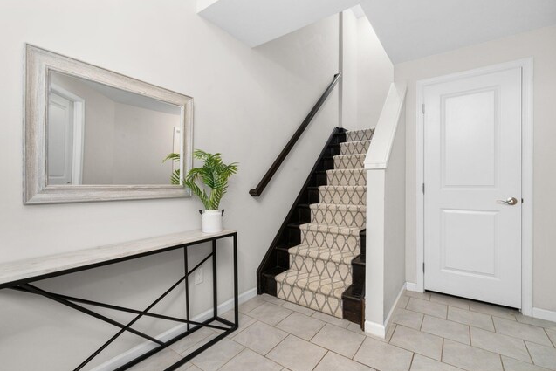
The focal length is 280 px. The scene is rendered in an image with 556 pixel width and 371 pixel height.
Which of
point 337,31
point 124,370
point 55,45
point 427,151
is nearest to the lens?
point 55,45

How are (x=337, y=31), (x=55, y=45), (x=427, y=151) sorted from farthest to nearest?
(x=337, y=31), (x=427, y=151), (x=55, y=45)

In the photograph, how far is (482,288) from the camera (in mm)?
2390

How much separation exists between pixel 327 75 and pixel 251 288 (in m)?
2.97

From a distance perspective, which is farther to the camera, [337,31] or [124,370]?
[337,31]

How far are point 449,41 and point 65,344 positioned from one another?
3.40 meters

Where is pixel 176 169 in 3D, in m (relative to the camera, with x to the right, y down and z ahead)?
(-0.68, -0.11, 1.85)

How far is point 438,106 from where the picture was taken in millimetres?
2589

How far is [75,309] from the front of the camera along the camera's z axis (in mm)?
1383

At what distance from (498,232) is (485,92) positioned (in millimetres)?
1206

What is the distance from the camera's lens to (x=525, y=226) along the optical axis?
2.21 metres

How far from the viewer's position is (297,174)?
3141mm

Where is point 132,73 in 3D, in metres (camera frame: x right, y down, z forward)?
(-0.85, -0.65, 1.61)

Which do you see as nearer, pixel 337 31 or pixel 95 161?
pixel 95 161

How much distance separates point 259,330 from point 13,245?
1497mm

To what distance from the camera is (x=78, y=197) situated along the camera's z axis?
1.40m

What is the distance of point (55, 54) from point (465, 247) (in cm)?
320

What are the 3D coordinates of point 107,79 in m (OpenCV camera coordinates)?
(-0.92, -0.57, 1.50)

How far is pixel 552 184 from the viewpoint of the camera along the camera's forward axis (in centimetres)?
211

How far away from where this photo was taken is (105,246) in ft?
4.89

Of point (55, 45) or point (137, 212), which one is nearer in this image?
point (55, 45)

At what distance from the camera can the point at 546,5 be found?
188cm

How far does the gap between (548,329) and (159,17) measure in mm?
3436
